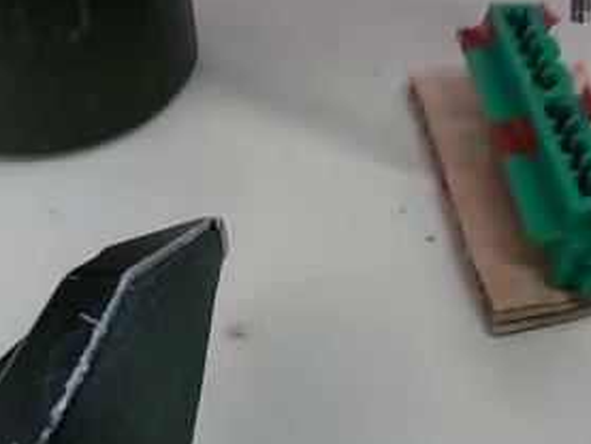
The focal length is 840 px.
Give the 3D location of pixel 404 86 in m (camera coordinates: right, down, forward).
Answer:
(0.019, -0.023, 0.144)

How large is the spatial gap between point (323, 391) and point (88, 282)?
0.127 feet

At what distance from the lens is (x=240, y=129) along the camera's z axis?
0.14 m

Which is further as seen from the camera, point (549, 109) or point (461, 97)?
point (461, 97)

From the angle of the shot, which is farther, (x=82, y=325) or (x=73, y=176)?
(x=73, y=176)

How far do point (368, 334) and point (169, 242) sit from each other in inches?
1.33

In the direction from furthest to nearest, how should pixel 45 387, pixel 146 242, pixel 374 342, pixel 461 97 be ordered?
pixel 461 97, pixel 374 342, pixel 146 242, pixel 45 387

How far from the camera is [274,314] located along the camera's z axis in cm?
11.5

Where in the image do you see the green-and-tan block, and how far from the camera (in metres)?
(547,165), 0.103 metres

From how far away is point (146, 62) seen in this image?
0.435 feet

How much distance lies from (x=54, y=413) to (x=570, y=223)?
6.2cm

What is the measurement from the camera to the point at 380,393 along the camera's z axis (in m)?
0.11

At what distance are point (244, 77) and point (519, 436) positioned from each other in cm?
7.7

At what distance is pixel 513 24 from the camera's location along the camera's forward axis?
0.393 ft

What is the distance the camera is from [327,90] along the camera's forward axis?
0.471ft

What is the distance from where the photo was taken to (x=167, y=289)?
85 millimetres

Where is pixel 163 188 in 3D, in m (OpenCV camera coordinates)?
(-0.019, -0.005, 0.131)

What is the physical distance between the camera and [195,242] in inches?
3.68
